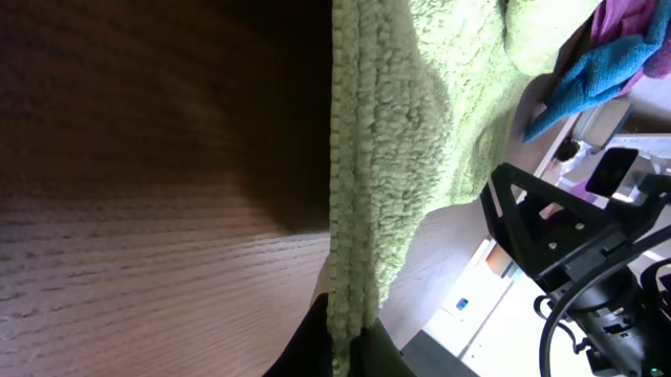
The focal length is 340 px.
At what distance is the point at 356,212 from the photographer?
0.087 metres

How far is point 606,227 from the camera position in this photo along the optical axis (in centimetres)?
21.9

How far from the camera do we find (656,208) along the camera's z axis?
23.9cm

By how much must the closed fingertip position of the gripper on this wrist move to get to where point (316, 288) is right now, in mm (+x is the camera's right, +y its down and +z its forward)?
(-11, 21, 94)

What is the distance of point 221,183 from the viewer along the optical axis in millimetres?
95

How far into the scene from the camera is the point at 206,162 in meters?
0.087

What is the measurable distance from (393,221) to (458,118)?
0.262ft

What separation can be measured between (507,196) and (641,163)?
0.104 metres

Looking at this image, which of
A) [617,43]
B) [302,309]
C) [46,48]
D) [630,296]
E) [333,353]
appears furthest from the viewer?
[617,43]

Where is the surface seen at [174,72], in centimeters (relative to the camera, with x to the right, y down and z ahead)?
(-3.4, -2.4, 6.9)

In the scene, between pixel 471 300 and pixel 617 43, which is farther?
pixel 471 300

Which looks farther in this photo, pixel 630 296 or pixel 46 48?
pixel 630 296

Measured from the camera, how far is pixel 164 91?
69 millimetres

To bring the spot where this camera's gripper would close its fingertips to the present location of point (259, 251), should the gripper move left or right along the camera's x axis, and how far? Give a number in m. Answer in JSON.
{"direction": "left", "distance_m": 0.029}

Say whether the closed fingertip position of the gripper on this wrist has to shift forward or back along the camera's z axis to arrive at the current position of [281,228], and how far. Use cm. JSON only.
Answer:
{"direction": "forward", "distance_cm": 3.6}

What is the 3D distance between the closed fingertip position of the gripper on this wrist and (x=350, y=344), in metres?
0.023

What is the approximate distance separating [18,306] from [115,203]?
2.8 centimetres

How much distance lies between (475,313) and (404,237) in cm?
375.9

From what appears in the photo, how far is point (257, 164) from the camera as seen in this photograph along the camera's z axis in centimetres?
10.2

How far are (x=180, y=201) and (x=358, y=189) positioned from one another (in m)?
0.046

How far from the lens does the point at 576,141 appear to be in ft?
3.771

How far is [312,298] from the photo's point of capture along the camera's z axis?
192mm

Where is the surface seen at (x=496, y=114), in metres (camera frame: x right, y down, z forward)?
(0.109, -0.051, 0.233)

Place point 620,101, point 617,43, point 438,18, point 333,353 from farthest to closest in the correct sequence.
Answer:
point 620,101 → point 617,43 → point 438,18 → point 333,353

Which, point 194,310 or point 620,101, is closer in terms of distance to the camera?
point 194,310

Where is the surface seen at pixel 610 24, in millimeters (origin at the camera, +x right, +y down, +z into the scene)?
(296, -179, 366)

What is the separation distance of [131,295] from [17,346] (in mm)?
23
